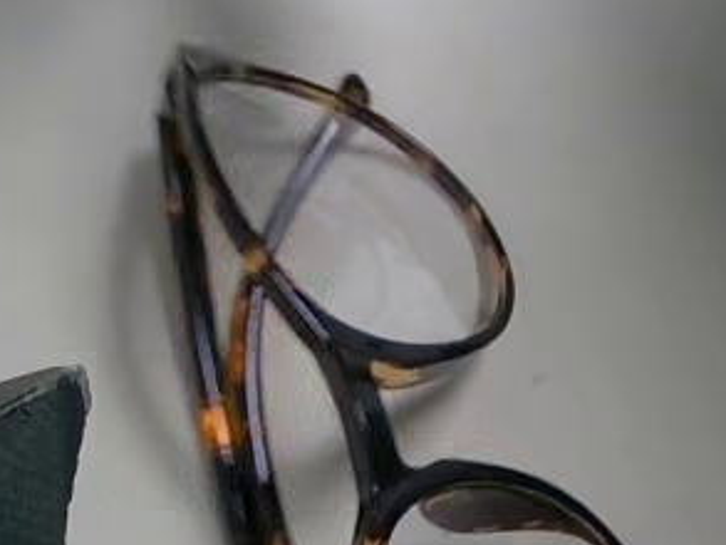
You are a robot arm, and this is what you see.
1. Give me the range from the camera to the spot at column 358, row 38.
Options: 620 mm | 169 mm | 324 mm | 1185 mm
169 mm
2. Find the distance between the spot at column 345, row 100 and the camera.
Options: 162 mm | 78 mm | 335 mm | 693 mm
162 mm
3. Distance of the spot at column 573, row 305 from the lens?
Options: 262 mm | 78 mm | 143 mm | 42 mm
143 mm
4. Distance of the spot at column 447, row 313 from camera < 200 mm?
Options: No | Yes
Yes
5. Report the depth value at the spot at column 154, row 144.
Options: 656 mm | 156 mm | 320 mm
156 mm
